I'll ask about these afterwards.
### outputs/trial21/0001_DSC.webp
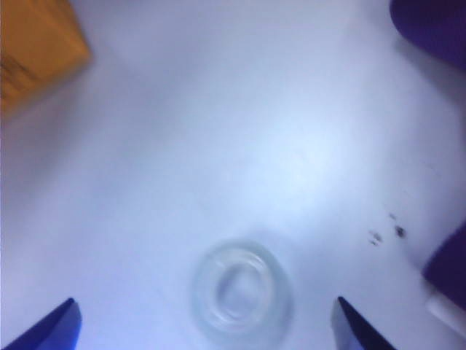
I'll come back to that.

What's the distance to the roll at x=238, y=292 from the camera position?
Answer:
17.1 cm.
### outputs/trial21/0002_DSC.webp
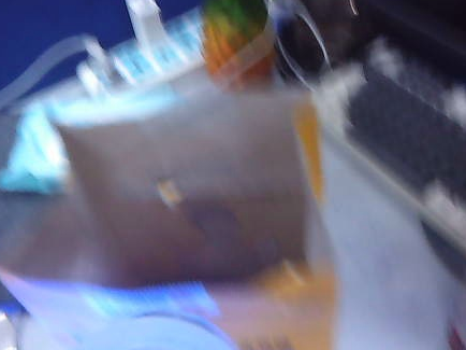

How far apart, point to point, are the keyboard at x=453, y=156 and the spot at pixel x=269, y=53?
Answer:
25.5 cm.
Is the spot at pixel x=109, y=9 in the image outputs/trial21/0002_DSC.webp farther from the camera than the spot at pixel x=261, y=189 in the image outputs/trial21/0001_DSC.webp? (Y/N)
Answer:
Y.
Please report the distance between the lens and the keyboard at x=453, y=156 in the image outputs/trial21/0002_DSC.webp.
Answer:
52.7 cm.
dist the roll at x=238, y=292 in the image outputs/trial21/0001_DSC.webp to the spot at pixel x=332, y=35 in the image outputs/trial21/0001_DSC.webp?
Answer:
16.9 cm.
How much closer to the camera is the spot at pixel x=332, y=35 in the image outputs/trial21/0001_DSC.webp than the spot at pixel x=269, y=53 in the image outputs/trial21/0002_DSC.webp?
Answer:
42.2 cm.
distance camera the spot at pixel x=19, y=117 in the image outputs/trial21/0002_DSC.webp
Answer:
65.0 cm.
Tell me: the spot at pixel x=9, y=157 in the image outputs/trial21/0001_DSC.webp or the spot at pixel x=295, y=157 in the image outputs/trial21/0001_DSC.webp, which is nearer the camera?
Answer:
The spot at pixel x=295, y=157 in the image outputs/trial21/0001_DSC.webp.
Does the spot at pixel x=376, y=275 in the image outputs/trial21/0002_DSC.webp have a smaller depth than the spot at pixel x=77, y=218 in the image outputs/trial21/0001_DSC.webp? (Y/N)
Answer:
N.
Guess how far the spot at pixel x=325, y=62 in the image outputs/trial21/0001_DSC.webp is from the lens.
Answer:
21.0 cm.
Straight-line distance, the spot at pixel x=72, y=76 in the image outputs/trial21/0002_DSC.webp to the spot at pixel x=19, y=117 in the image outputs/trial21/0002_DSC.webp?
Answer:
10.7 cm.
